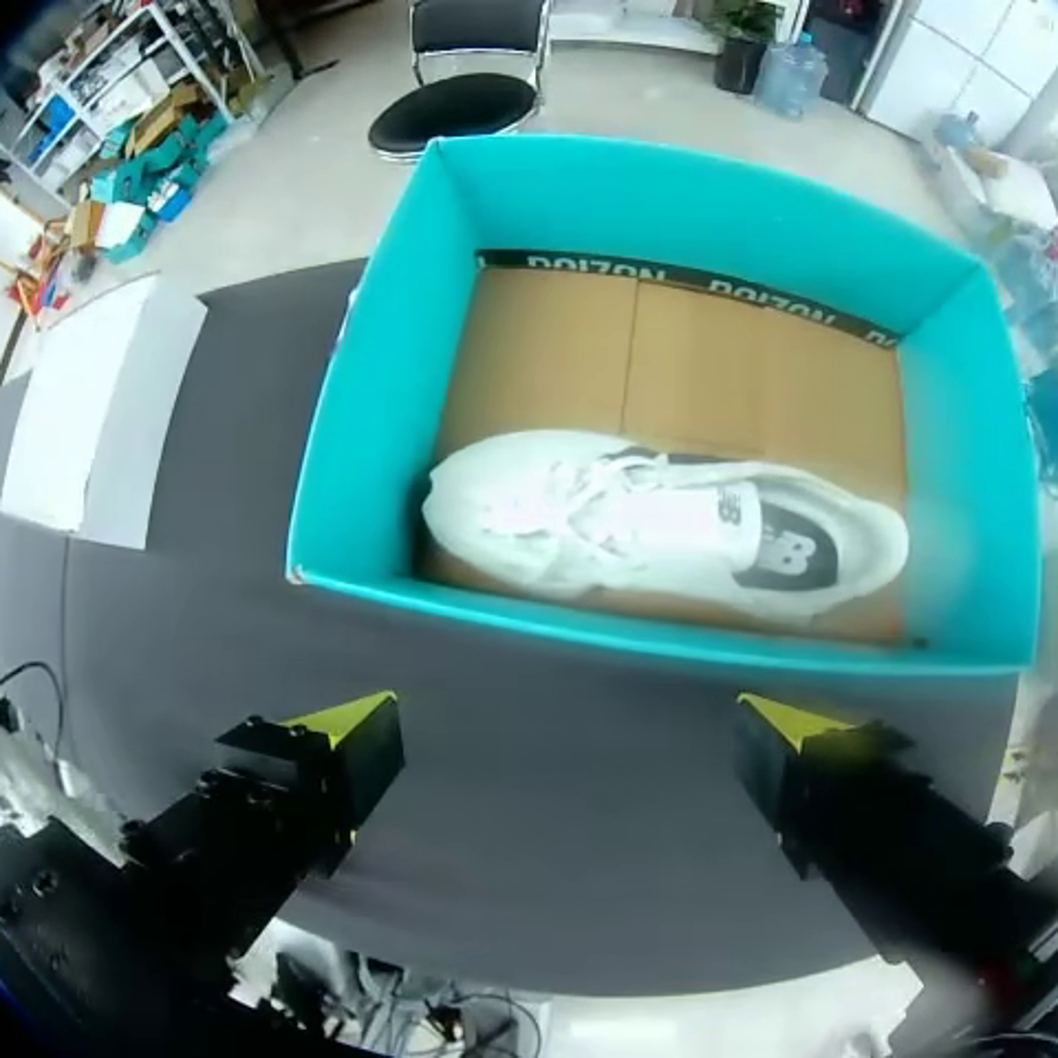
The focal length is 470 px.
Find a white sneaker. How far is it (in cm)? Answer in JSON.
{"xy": [567, 512], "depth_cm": 24.0}
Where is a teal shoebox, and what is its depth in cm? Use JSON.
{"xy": [688, 210], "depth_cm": 25.9}
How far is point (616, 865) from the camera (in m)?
0.302
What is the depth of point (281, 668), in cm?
32.9
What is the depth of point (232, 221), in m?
0.749
